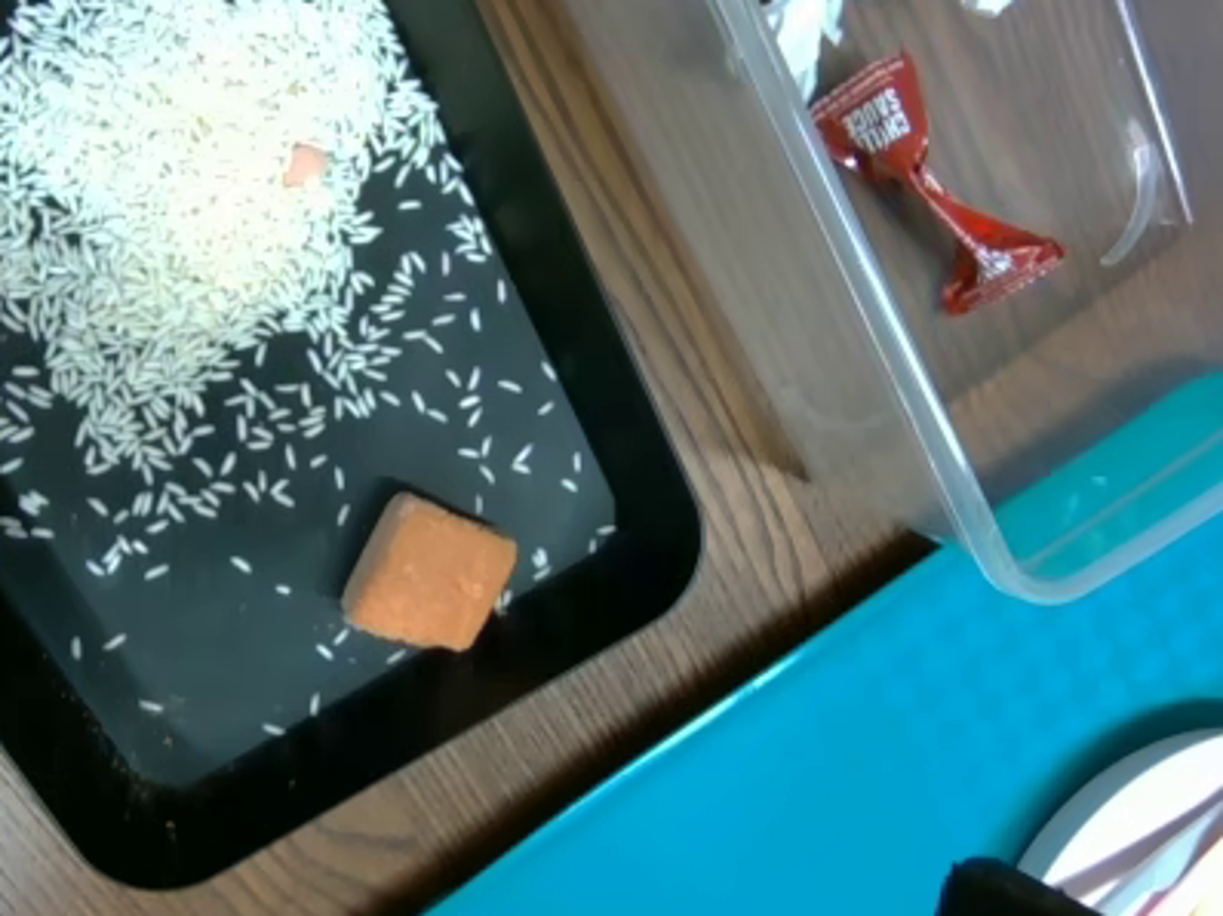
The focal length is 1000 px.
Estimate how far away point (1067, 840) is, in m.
0.353
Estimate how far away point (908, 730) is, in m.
0.347
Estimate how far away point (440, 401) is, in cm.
28.8
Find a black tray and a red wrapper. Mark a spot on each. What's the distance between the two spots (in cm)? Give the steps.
Black tray: at (185, 739), depth ~ 29.3 cm
Red wrapper: at (874, 133), depth ~ 28.0 cm
Gap in the image plane ~ 26.3 cm
Depth gap = 29.3 - 28.0 = 1.3 cm
Distance = sqrt(gap in the image plane**2 + depth gap**2) = sqrt(26.3**2 + 1.3**2) = 26.3 cm
